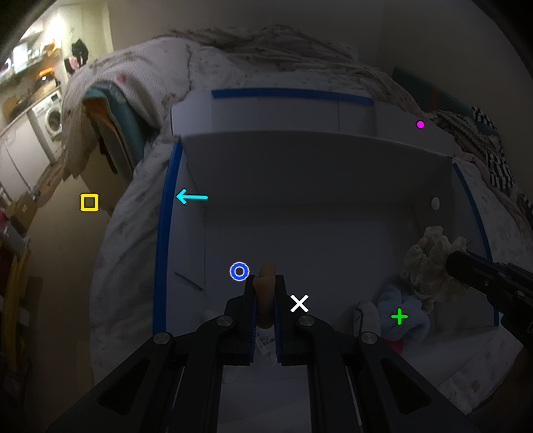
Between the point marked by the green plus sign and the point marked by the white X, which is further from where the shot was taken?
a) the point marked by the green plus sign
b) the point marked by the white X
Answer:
a
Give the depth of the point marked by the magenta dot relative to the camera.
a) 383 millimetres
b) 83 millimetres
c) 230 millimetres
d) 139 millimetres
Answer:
c
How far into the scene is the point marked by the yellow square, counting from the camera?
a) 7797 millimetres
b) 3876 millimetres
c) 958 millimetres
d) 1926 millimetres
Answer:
c
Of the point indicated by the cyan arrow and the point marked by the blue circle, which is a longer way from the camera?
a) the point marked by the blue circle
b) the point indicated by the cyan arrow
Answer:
a
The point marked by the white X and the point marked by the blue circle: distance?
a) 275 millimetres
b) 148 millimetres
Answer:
b
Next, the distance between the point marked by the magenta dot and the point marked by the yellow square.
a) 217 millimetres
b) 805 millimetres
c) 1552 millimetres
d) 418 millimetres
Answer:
c
